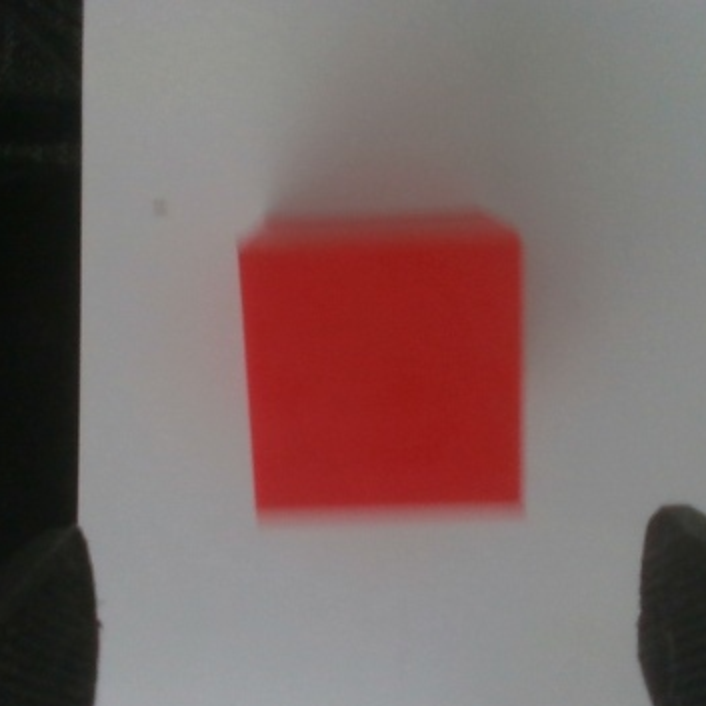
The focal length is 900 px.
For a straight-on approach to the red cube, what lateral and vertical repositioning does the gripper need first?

Right 0.1 inches, up 0.5 inches.

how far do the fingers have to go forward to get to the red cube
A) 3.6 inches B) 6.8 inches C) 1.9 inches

C) 1.9 inches

